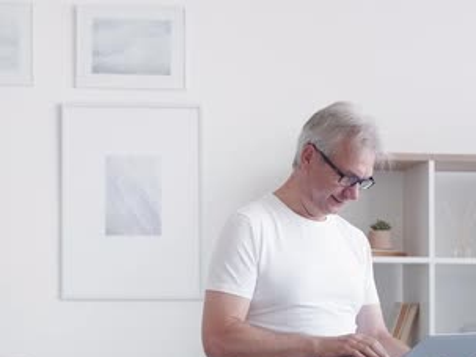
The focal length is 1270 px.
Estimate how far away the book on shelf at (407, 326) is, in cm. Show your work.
Opposite edges: (412, 302), (402, 342)
Actual size ≈ 16.0 cm
Size in pixels = √((412 - 402)² + (342 - 302)²) = 41 px
Depth = focal length × actual size / size in pixels = 1270 × 16.0 / 41 = 495.6 cm
